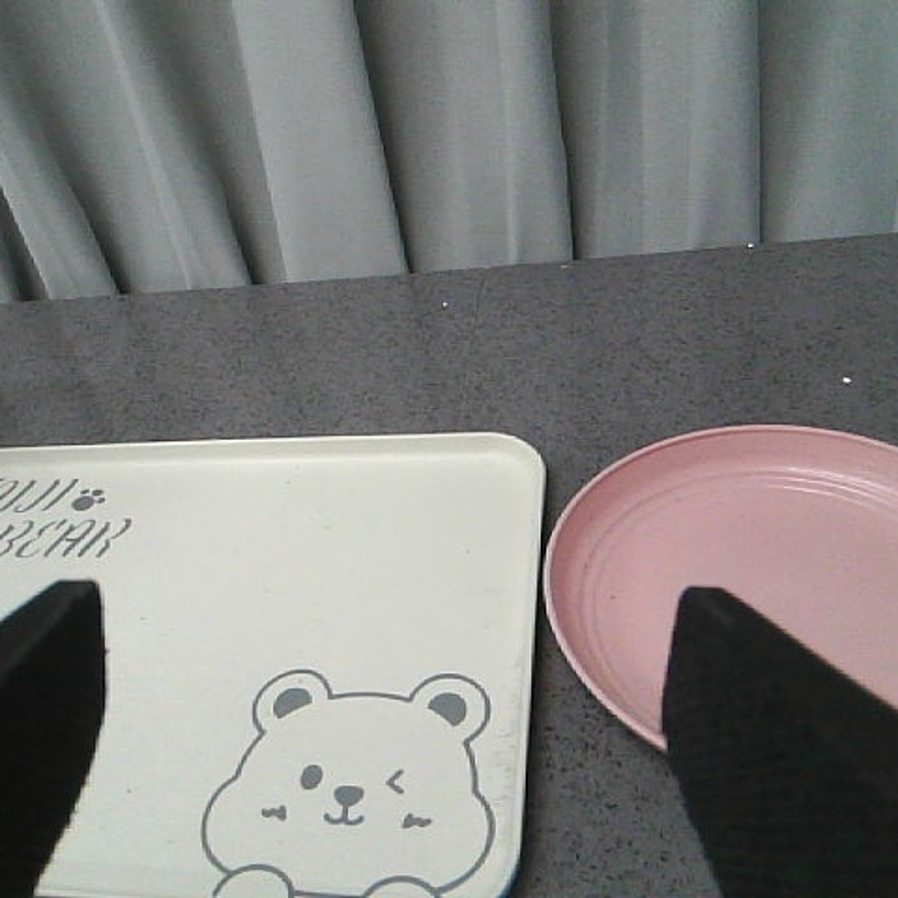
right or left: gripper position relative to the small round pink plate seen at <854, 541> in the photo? left
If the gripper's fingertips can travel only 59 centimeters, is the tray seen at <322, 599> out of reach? no
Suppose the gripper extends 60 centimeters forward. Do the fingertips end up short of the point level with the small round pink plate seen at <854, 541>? no
